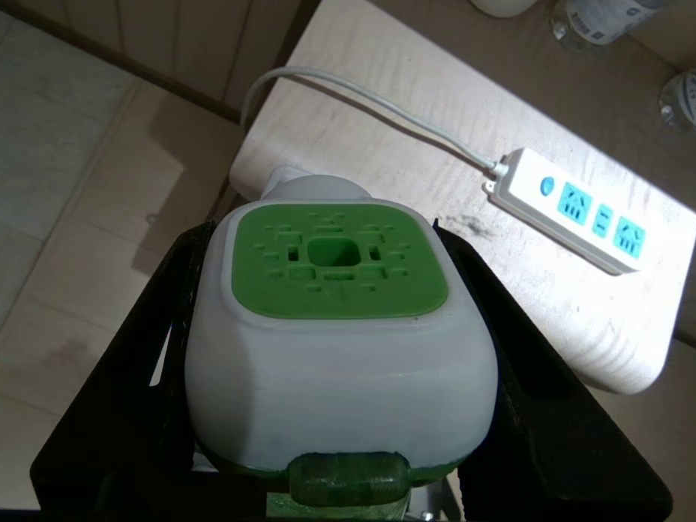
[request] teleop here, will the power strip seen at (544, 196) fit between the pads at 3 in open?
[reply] Yep
